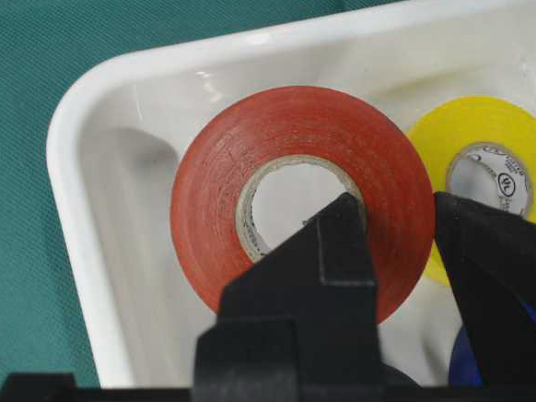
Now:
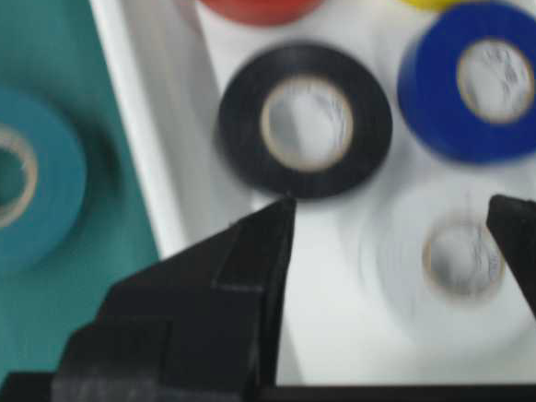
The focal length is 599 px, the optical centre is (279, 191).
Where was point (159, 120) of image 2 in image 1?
out of view
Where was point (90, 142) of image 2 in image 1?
out of view
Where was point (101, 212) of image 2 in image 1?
out of view
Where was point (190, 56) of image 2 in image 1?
hidden
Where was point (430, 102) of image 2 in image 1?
out of view
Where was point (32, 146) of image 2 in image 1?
out of view
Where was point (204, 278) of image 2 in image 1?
on the gripper
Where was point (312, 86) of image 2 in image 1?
out of view
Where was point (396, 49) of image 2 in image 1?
[447, 343]
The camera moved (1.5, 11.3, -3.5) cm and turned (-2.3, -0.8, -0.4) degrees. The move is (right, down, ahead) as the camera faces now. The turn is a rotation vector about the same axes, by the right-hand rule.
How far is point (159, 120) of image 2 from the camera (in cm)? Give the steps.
Match in image 1: out of view, so can't triangulate
Estimated depth ≈ 21.3 cm
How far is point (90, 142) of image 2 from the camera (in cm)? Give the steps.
Match in image 1: out of view, so can't triangulate
Estimated depth ≈ 24.1 cm
